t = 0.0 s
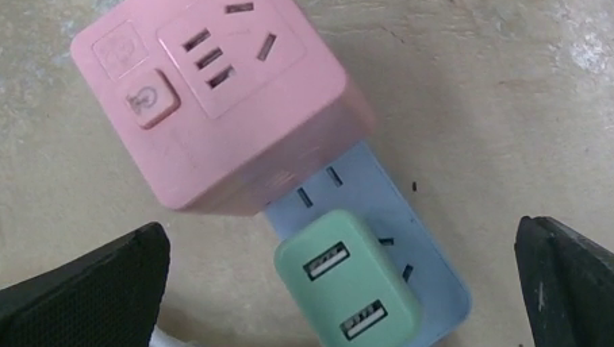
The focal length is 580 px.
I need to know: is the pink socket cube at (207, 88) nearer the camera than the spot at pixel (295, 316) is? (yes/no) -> Yes.
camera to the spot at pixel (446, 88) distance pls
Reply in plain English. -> The depth is 22.5 centimetres.
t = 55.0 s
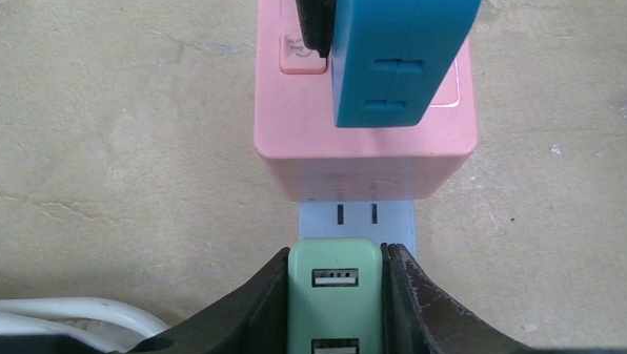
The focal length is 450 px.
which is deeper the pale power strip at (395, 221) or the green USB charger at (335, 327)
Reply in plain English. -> Probably the pale power strip.
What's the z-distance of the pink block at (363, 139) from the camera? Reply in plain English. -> Depth: 11.6 centimetres.
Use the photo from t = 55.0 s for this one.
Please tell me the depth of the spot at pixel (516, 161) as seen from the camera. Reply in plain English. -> That's 19.9 centimetres.
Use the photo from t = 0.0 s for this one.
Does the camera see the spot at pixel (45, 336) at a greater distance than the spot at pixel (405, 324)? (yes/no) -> No.
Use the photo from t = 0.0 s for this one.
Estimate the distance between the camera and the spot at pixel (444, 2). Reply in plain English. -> Roughly 22.9 centimetres from the viewpoint.
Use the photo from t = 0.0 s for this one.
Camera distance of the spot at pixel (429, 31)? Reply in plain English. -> Depth: 23.0 centimetres.
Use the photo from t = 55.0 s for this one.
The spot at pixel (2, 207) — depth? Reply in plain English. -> Somewhere near 20.7 centimetres.
